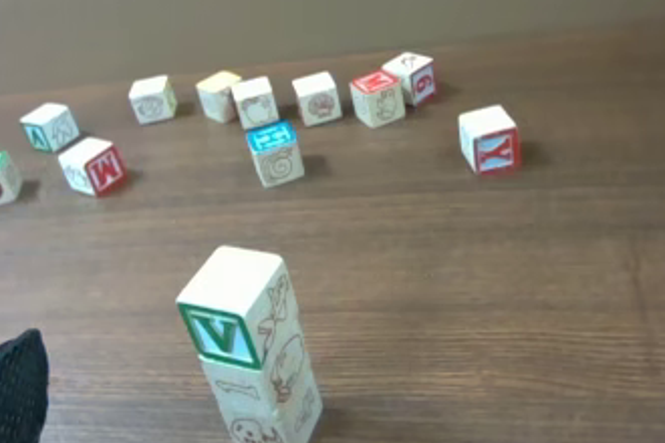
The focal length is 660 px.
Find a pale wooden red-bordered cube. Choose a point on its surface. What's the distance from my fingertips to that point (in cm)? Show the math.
Where the fingertips would meet: at (361, 372), depth ≈ 9.5 cm
Pale wooden red-bordered cube: at (93, 166), depth ≈ 47.3 cm
Forward = object depth - fingertip depth = 47.3 - 9.5 = 37.8 cm
Right of the fingertips ≈ -19.5 cm
Down from the fingertips ≈ -1.1 cm
Distance = sqrt(forward^2 + right^2 + down^2) = sqrt(37.8^2 + (-19.5)^2 + (-1.1)^2) = 42.5 cm
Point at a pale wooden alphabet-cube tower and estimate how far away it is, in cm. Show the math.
Location: (236, 303)
Opposite edges: (204, 372), (303, 339)
Apparent size = sqrt((303 - 204)^2 + (372 - 339)^2) = 104 px
True size ≈ 3.9 cm
Depth = focal length * true size / apparent size = 660 * 3.9 / 104 = 24.8 cm
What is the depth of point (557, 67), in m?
0.526
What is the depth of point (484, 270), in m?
0.344
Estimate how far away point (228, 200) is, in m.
0.447
